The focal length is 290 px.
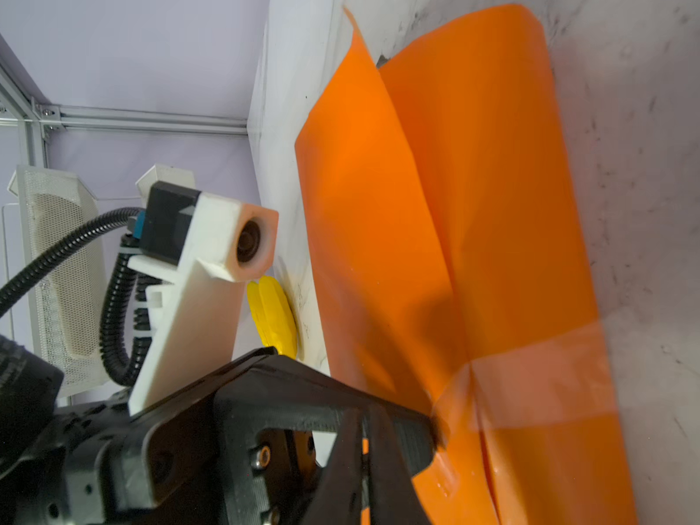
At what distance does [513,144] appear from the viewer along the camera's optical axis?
9.5 cm

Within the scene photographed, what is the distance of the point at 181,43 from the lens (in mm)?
505

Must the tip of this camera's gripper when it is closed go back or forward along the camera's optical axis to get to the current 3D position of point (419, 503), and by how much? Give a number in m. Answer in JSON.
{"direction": "back", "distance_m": 0.035}

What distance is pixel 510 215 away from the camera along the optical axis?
0.309 feet

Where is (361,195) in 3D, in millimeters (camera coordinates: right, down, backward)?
(5, -27, -125)

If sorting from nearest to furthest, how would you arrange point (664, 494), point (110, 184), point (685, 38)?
point (685, 38)
point (664, 494)
point (110, 184)

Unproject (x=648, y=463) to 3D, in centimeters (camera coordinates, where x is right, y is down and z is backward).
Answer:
(11.9, 7.5, -11.5)

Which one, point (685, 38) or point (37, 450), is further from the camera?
point (37, 450)

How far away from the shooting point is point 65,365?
45.3cm

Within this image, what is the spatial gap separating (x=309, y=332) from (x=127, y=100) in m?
0.577

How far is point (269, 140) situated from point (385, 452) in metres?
0.565

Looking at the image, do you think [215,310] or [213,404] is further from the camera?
[215,310]

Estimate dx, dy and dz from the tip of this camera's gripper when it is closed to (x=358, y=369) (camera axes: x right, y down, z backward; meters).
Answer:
(0.002, 0.005, -0.064)

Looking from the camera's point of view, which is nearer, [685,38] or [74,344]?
[685,38]

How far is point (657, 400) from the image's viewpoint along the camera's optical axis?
11.0 centimetres

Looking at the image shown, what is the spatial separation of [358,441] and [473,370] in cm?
4.2

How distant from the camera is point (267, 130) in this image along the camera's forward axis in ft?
1.802

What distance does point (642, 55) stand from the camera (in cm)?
9.8

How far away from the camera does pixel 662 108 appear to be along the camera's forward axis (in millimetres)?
96

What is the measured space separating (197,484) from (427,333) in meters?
0.097

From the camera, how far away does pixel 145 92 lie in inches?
23.45

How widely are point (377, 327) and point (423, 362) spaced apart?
0.029 metres

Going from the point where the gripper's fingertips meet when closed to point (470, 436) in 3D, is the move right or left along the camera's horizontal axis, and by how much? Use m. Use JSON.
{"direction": "right", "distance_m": 0.037}

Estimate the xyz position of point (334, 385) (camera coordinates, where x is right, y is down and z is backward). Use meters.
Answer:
(-0.006, 0.048, -0.126)

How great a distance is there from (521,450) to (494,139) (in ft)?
0.305

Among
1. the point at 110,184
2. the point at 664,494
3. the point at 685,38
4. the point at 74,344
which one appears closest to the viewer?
the point at 685,38

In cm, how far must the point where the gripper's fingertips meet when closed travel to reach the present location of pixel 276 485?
4.8
